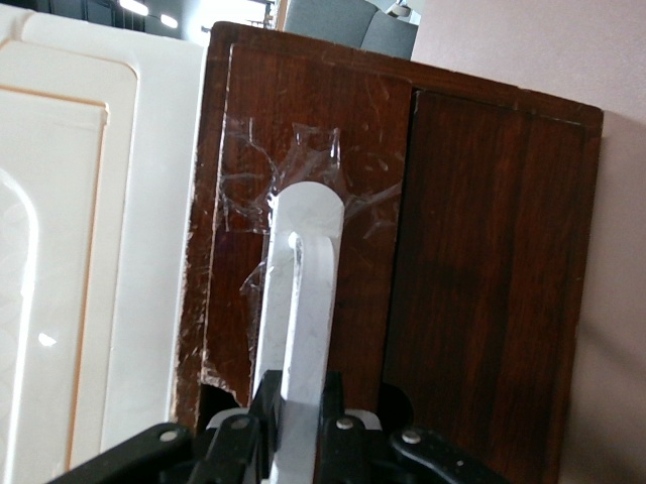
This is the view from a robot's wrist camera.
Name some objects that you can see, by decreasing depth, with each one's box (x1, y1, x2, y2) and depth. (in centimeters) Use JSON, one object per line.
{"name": "gray sofa", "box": [285, 0, 417, 59], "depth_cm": 125.9}
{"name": "dark brown wooden cabinet", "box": [175, 24, 602, 483], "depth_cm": 19.8}

